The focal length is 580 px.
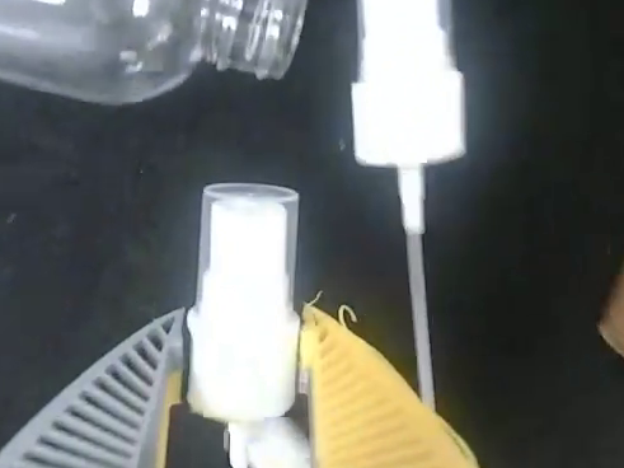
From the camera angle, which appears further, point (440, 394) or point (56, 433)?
point (440, 394)

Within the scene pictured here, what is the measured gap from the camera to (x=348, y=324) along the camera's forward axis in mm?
164

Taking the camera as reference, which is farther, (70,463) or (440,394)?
(440,394)

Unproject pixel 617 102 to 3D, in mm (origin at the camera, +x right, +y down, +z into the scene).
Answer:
(76, -33, 152)

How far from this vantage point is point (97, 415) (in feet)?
0.308

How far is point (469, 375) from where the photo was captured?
0.175 metres

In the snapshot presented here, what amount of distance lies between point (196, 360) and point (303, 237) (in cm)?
4.8

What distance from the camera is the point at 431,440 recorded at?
0.094 m

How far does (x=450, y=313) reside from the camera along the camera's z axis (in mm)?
167

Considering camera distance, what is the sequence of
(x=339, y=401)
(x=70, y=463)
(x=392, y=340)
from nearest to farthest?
1. (x=70, y=463)
2. (x=339, y=401)
3. (x=392, y=340)

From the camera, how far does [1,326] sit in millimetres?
148

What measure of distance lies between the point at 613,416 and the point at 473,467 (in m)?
0.122

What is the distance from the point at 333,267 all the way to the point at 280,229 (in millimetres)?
47

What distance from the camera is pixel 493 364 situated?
0.175 m

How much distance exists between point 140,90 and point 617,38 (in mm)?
114

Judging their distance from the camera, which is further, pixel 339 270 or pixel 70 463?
pixel 339 270

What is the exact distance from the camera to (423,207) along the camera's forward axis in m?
0.154

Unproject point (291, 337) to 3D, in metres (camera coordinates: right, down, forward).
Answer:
(-0.004, 0.022, 0.120)

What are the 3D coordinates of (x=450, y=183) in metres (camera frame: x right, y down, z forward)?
(0.036, -0.013, 0.153)

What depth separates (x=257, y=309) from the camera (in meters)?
0.115

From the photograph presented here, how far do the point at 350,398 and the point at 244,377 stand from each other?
0.076 feet

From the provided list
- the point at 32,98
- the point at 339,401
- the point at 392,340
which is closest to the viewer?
the point at 339,401

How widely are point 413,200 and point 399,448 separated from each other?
0.061 metres
